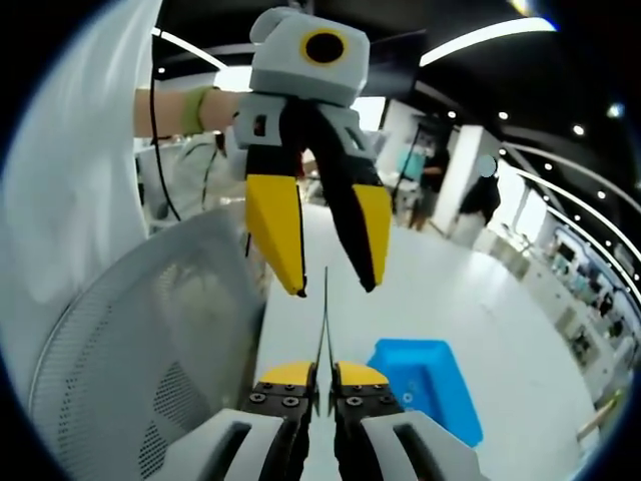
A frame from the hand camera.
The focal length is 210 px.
<question>For this image, is the camera closer to the spot at (168, 353) or not, when compared with the spot at (358, 148)?</question>
<answer>no</answer>
<question>Depth to the spot at (347, 392), please. (in centimetres)</question>
<answer>7 cm</answer>
<question>Find the distance between the spot at (381, 351) and the camera. (in centimetres)</question>
<answer>23 cm</answer>
<question>Which is further into the scene, the spot at (202, 316) or the spot at (438, 100)?</question>
<answer>the spot at (438, 100)</answer>
